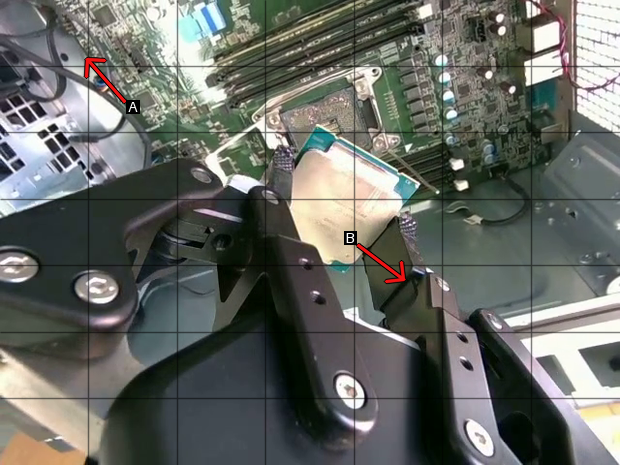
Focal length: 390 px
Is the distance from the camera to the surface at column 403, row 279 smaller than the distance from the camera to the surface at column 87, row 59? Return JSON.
{"estimate": true}
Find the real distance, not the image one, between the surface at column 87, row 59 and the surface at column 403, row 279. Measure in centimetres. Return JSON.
{"estimate_cm": 29.2}
